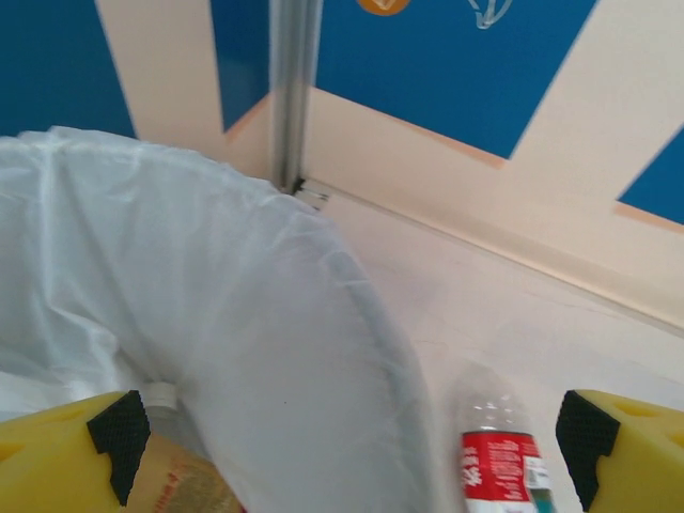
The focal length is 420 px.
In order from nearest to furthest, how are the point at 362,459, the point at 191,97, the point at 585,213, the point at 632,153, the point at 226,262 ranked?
the point at 362,459 → the point at 226,262 → the point at 191,97 → the point at 632,153 → the point at 585,213

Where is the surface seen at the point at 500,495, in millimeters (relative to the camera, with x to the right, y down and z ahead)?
(126, 191, 331)

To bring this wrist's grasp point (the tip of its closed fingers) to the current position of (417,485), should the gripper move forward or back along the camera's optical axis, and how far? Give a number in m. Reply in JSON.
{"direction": "forward", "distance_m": 0.030}

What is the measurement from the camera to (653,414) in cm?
7.5

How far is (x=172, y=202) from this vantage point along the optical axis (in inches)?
7.84

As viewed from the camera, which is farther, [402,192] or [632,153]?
[402,192]

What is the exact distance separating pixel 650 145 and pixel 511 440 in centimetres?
31.4

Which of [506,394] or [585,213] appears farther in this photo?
[585,213]

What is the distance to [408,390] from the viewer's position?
13.7 cm

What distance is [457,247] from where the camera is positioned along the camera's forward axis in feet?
1.838

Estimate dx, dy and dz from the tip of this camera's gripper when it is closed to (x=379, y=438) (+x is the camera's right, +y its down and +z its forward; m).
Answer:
(0.011, 0.028, 0.050)

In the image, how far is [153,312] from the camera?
0.803 feet

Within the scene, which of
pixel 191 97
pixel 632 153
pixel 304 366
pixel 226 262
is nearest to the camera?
pixel 304 366

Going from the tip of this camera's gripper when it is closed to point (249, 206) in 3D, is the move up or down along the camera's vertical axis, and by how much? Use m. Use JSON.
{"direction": "up", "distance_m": 0.056}

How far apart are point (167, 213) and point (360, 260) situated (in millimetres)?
341

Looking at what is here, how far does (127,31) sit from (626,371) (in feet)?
1.902

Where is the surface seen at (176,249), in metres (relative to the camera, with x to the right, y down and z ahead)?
(-0.085, -0.003, 0.215)

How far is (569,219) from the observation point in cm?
50.1

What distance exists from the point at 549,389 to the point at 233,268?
39.2 centimetres

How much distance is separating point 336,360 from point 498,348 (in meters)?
0.358

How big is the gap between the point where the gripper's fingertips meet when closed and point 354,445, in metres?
0.070

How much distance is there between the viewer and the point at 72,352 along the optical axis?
23.3 centimetres

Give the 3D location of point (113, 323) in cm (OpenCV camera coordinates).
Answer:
(-13.3, 3.9, 24.3)

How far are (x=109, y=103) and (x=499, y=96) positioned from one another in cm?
36.1

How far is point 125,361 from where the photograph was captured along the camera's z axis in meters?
0.265

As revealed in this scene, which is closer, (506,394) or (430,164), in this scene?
(506,394)

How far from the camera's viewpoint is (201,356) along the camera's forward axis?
0.825 feet
